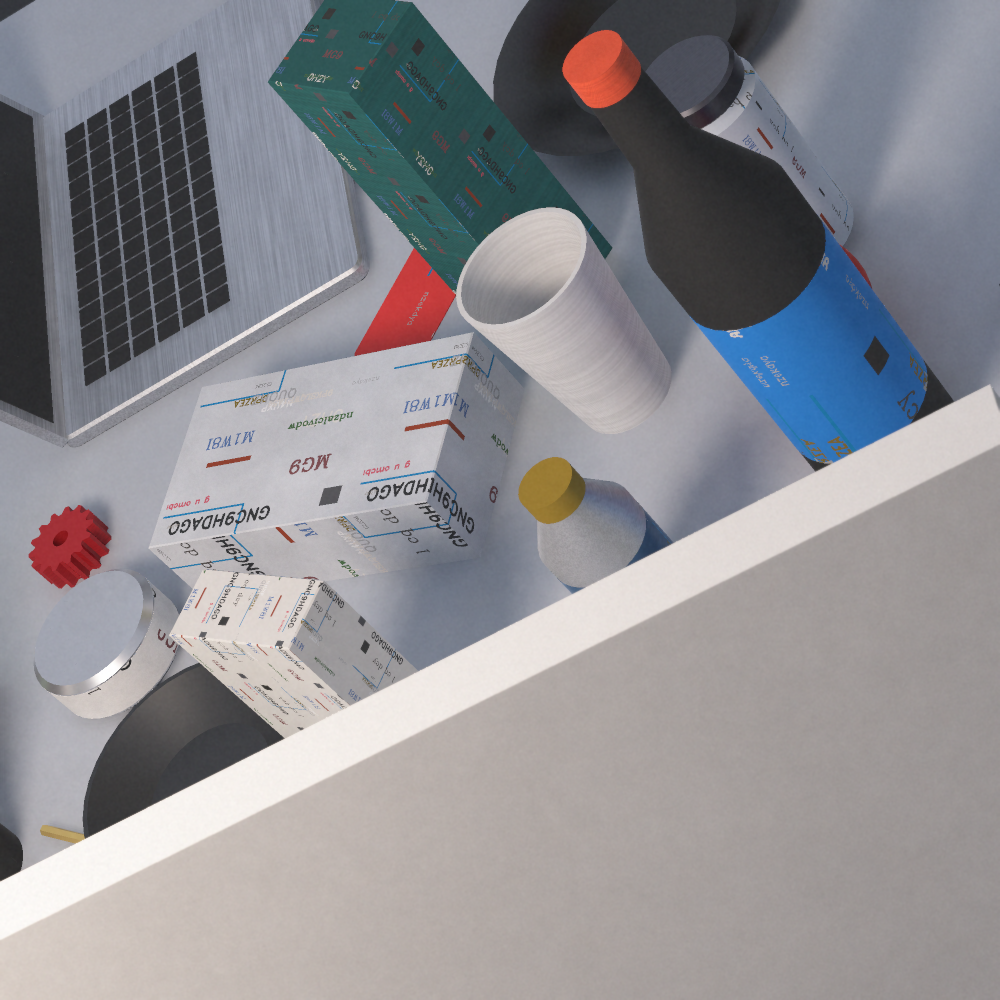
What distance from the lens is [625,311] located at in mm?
1590

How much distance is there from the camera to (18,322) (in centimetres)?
193.1

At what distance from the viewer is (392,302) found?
1.803 meters

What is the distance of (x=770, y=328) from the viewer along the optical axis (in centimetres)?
139.8

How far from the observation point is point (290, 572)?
5.547ft

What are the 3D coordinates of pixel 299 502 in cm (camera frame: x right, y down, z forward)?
(-11.0, 0.1, 165.3)

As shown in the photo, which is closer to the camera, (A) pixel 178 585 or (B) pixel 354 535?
(B) pixel 354 535

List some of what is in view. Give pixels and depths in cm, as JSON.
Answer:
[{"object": "laptop", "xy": [163, 224], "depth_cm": 195.9}, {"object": "card", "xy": [409, 308], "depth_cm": 179.1}]

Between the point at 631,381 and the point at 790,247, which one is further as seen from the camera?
the point at 631,381

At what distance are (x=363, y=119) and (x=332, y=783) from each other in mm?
829

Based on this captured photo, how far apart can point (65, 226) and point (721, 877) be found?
125.4 cm

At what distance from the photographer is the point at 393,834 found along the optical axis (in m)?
0.823

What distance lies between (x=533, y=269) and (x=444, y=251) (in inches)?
3.39

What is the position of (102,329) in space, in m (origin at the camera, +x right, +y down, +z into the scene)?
(-0.254, -0.109, 1.930)

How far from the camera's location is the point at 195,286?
190.0 centimetres

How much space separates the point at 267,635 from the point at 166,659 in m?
0.283

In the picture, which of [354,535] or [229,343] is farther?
[229,343]

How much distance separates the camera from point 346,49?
159.1 cm
